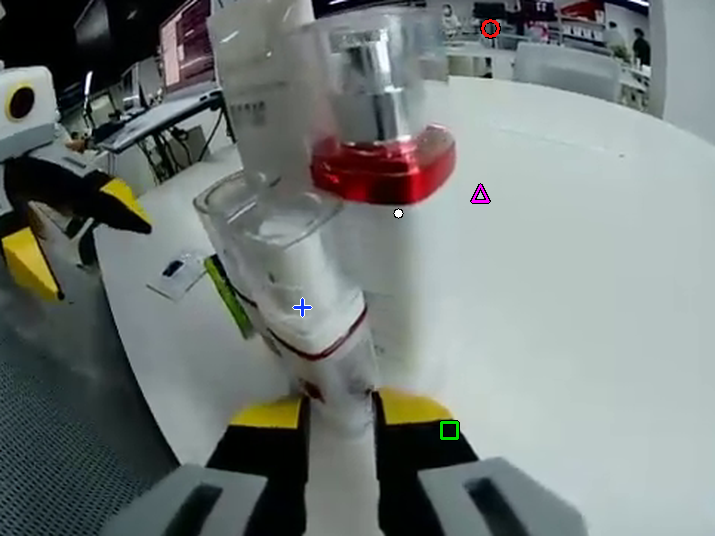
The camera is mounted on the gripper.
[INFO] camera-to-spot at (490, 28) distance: 337.2 centimeters
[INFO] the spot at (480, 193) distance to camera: 29.6 centimeters
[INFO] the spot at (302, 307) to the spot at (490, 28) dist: 530.8 centimeters
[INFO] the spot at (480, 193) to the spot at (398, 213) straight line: 25.5 centimeters
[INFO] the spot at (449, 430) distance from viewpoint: 7.9 centimeters
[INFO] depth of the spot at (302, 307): 8.1 centimeters
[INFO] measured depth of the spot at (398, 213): 7.8 centimeters
